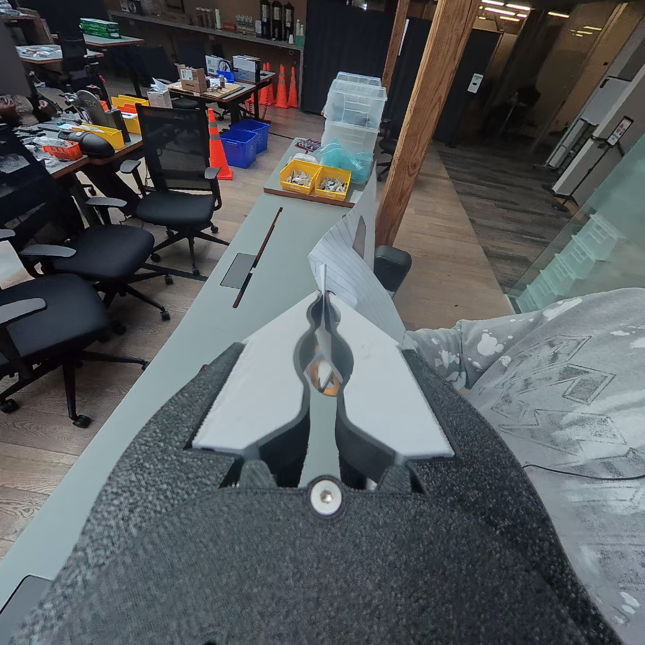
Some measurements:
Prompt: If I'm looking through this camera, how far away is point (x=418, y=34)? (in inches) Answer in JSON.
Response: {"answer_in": 184.1}

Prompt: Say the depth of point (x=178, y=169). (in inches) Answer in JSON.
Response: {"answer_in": 85.2}

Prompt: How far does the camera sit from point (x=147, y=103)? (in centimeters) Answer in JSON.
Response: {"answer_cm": 256.0}

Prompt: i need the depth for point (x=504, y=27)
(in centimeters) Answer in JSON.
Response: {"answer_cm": 489.7}

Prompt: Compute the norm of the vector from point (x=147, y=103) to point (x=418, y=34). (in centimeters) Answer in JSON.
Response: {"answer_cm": 488.8}

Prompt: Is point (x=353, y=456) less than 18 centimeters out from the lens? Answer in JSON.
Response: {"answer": true}

